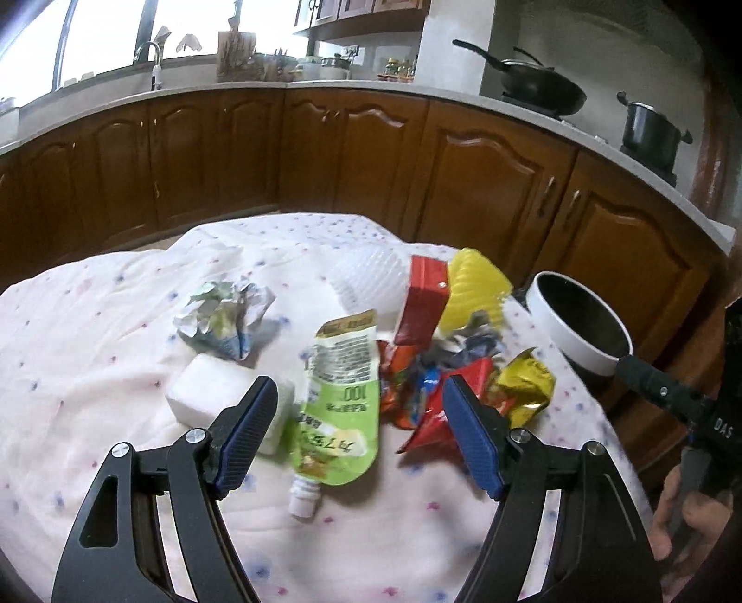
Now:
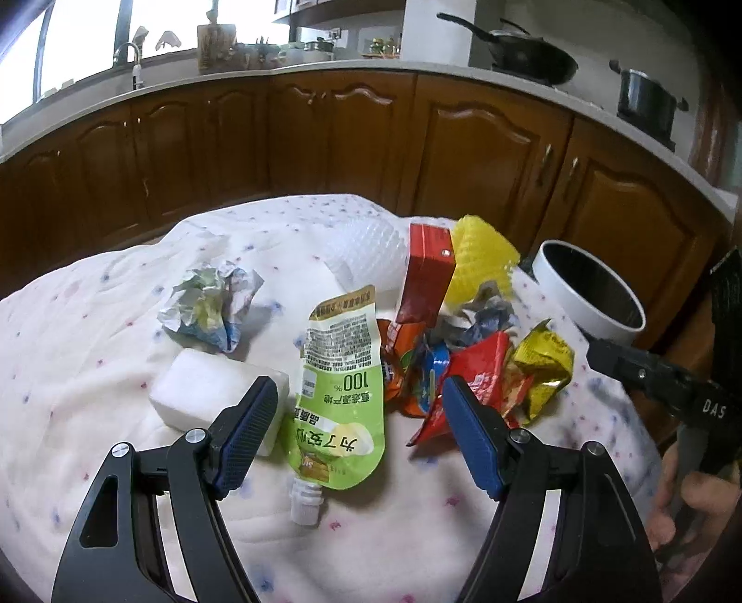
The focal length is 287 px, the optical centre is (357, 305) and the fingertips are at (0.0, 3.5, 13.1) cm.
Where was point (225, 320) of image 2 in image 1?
[238, 330]
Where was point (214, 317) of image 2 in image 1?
[228, 327]
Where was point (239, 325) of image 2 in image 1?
[251, 336]
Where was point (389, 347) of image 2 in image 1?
[386, 365]
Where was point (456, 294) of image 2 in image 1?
[449, 321]
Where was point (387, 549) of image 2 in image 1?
[375, 544]
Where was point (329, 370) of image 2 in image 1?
[331, 382]
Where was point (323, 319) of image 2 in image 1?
[328, 336]
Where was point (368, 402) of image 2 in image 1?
[365, 412]
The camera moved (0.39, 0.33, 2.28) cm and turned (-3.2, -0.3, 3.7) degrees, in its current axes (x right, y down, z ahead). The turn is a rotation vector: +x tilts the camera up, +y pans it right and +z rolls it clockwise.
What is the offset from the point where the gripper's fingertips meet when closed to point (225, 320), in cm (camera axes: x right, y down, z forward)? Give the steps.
In image 1: (238, 330)
Lens distortion: too large to triangulate
Depth ≈ 19.1 cm
Right of the camera ≈ -9.5 cm
Down from the camera ≈ 1.1 cm
Offset = (right, down, depth) − fingertips = (-9.5, 1.1, 19.1) − (0.0, 3.5, 13.1) = (-9.5, -2.4, 6.0) cm
Would closing now pinch that exact spot? no
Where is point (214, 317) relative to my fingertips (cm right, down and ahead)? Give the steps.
In image 1: (228, 327)
Lens distortion: too large to triangulate
Depth ≈ 18.5 cm
Right of the camera ≈ -10.1 cm
Down from the camera ≈ 0.8 cm
Offset = (right, down, depth) − fingertips = (-10.1, 0.8, 18.5) − (0.0, 3.5, 13.1) = (-10.1, -2.7, 5.4) cm
Would closing now pinch that exact spot? no
